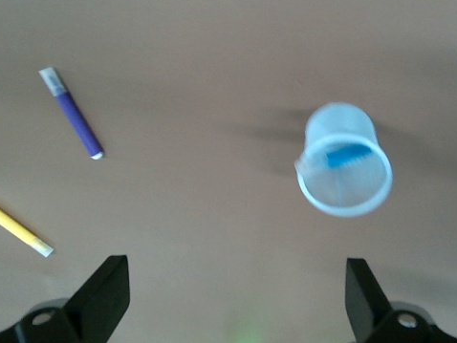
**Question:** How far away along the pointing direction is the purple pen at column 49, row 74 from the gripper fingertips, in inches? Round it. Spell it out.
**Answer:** twelve inches

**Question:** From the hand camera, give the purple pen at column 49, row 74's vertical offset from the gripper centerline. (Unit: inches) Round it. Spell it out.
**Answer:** up: four inches

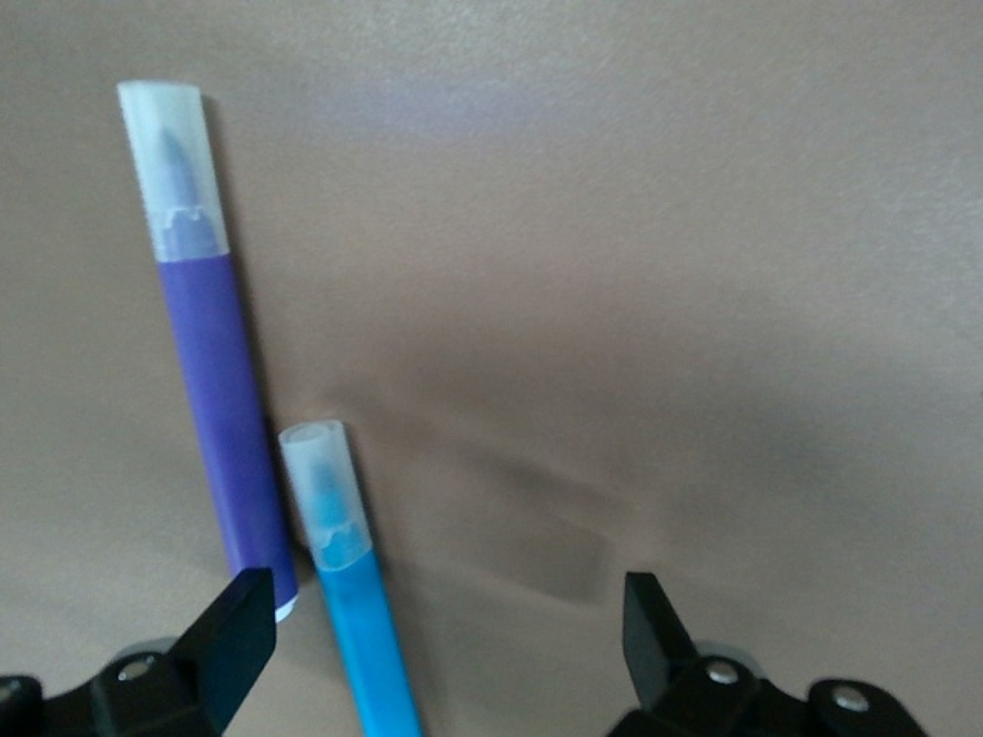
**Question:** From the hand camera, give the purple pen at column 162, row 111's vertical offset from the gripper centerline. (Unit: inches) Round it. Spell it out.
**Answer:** up: five inches

